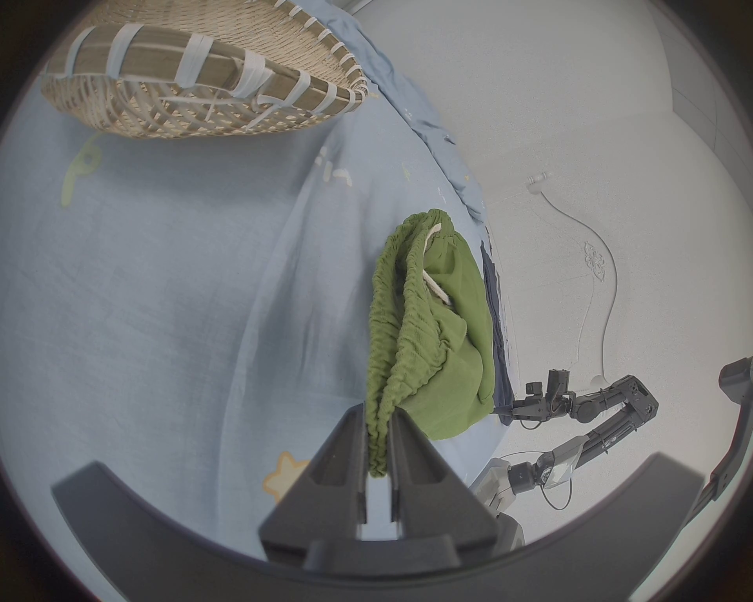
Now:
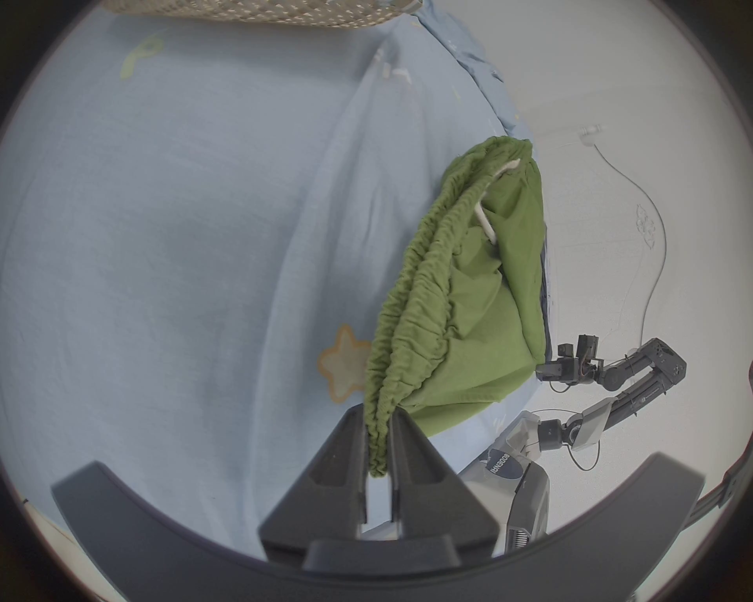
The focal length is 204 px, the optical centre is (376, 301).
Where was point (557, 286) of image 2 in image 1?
[513, 330]
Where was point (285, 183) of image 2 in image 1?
[217, 331]
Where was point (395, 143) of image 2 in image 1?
[331, 253]
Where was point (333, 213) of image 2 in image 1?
[264, 351]
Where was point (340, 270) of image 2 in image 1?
[274, 403]
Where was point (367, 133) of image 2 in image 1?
[301, 251]
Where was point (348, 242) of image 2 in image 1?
[280, 375]
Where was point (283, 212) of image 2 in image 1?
[217, 361]
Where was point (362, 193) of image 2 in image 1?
[293, 322]
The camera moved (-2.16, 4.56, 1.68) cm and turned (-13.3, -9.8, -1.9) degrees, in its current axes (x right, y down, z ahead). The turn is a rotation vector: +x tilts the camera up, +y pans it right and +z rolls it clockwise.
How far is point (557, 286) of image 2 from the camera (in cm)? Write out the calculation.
Same point in image 1: (513, 330)
Lens distortion: too large to triangulate
Depth ≈ 77.8 cm
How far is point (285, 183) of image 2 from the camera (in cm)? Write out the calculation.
Same point in image 1: (217, 331)
Lens distortion: too large to triangulate
Depth ≈ 8.2 cm
